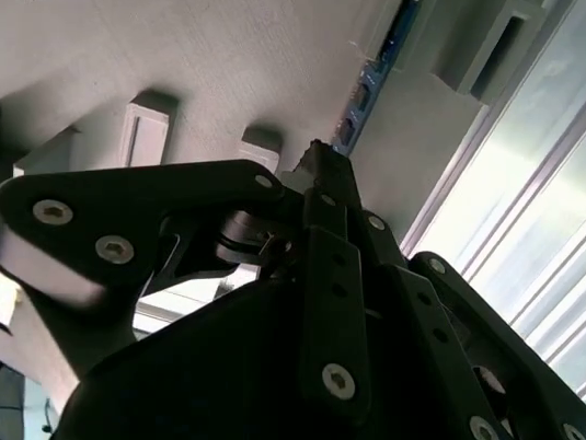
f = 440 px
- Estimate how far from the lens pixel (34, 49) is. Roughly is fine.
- Approximately 7 inches.
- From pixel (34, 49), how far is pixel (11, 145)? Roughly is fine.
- About 2 inches, straight-line.
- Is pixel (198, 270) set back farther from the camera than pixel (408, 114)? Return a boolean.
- False
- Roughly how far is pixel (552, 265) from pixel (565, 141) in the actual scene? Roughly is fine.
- Straight line: 3 inches.
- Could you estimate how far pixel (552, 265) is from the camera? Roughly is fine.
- Maybe 9 inches.
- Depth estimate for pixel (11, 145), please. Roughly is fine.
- Close to 8 inches.
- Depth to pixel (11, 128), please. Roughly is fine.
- Roughly 8 inches from the viewpoint.
